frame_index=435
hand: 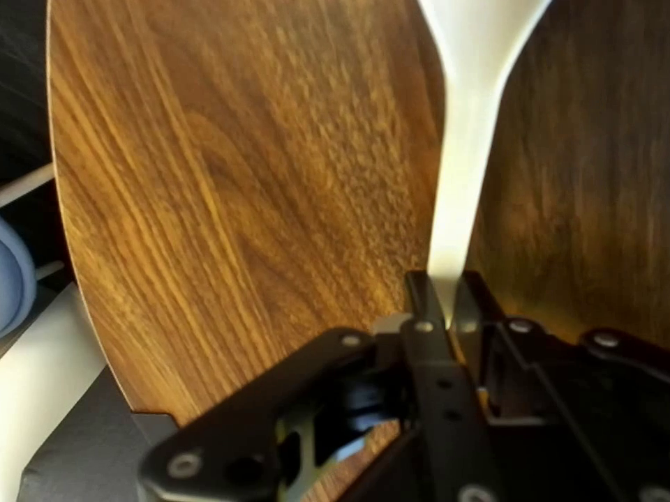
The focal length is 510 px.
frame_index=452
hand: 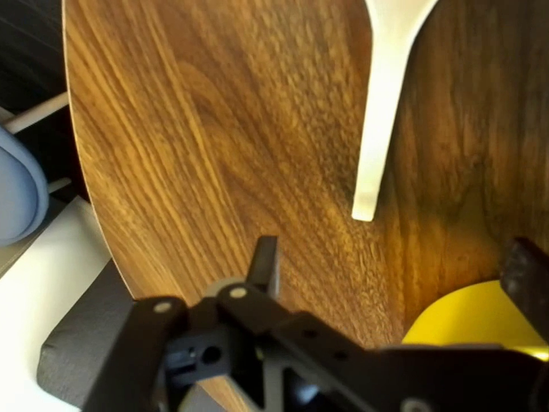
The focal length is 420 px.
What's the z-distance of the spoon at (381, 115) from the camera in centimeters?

17.6 centimetres

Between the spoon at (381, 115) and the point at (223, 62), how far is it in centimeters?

7.2 centimetres

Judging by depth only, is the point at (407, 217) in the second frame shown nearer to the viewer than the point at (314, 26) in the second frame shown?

No

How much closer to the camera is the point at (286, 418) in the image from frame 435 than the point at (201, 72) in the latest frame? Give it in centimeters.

9.6 centimetres

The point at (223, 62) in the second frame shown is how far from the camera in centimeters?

18.5 centimetres

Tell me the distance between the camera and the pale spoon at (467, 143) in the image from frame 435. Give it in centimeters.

14.3 centimetres

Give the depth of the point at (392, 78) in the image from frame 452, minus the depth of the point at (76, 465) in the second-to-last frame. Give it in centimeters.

-110.3 centimetres

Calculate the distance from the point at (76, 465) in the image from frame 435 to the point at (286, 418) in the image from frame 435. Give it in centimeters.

141.8 centimetres

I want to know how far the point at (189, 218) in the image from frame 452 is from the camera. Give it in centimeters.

25.2 centimetres

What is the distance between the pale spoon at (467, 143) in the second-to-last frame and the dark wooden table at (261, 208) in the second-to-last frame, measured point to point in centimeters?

9.0 centimetres

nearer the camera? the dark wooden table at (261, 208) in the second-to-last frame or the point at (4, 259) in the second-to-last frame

The dark wooden table at (261, 208) in the second-to-last frame

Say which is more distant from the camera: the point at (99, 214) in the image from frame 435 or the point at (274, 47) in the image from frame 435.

The point at (99, 214) in the image from frame 435

